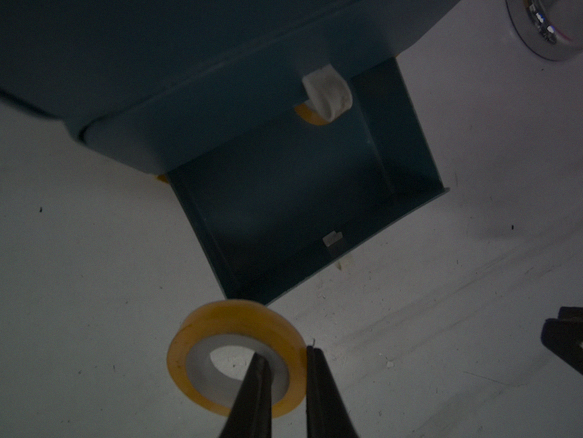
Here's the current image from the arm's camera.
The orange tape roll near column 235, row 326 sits 8.1 centimetres from the camera.
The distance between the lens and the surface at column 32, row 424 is 18.0 centimetres.
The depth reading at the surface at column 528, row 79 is 29.6 centimetres.
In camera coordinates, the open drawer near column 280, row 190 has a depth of 22.1 centimetres.
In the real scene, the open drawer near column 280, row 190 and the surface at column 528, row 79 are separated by 31.8 centimetres, point to point.
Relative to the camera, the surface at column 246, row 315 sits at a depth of 8.2 centimetres.
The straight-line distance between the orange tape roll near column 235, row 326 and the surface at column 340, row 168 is 18.5 centimetres.
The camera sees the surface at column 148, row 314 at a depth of 19.9 centimetres.
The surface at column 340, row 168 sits 23.5 centimetres from the camera.
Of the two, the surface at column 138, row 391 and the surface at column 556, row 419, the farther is the surface at column 556, row 419.
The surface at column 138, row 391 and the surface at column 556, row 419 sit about 50.0 centimetres from each other.
